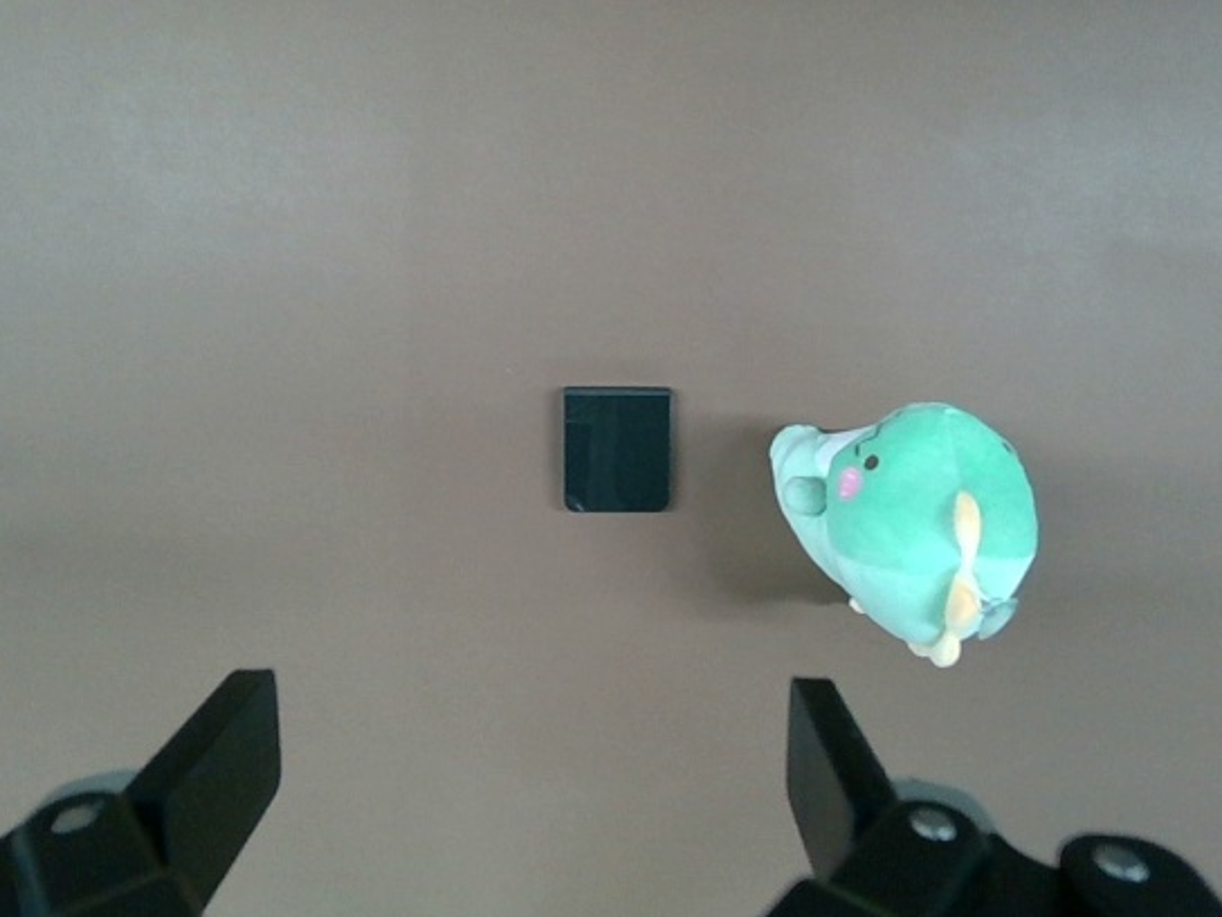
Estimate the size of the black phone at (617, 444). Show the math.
Real span ≈ 8.6 cm
Opposite edges: (617, 387), (617, 513)
Apparent span = 513 − 387 = 126 px
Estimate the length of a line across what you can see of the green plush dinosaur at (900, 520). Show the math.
Real span ≈ 11.7 cm
Opposite edges: (834, 581), (997, 434)
Apparent span = √((997 − 834)² + (581 − 434)²) = 219 px
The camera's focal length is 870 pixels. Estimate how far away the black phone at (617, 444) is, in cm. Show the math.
Distance from the camera = focal length × real span / apparent span = 870 × 8.6 / 126 = 59.4 cm
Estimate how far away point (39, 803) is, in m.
0.63
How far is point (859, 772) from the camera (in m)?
0.12
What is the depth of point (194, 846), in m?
0.12
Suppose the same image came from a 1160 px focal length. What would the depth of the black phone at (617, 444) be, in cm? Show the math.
Distance from the camera = focal length × real span / apparent span = 1160 × 8.6 / 126 = 79.2 cm
